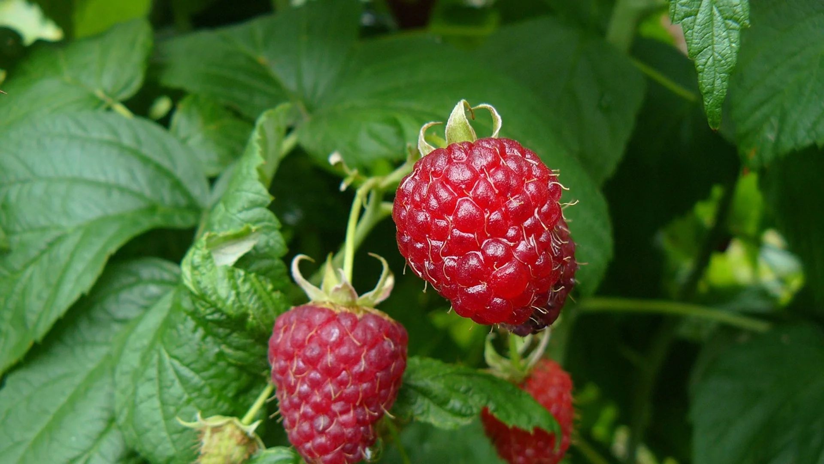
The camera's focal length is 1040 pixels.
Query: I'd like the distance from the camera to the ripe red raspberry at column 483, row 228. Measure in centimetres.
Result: It's roughly 11.4 centimetres from the lens.
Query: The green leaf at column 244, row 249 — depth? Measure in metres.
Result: I'd estimate 0.137 metres.
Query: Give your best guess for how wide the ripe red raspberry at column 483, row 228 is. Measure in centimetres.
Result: About 1.8 centimetres across.
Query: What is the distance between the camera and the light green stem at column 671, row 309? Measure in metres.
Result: Its depth is about 0.210 metres.
